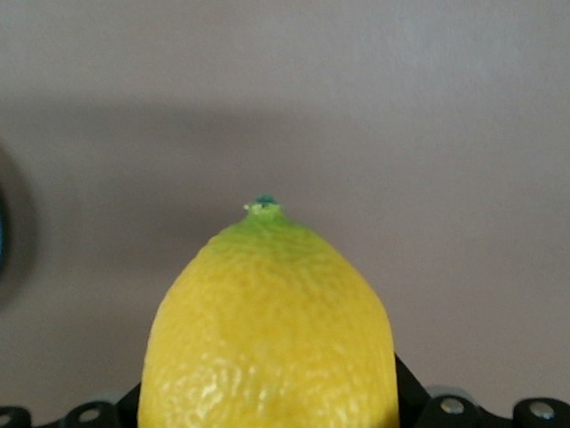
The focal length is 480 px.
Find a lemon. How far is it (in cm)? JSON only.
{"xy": [270, 366], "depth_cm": 9.0}
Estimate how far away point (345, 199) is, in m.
0.39
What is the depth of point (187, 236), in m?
0.40
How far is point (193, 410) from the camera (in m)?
0.09
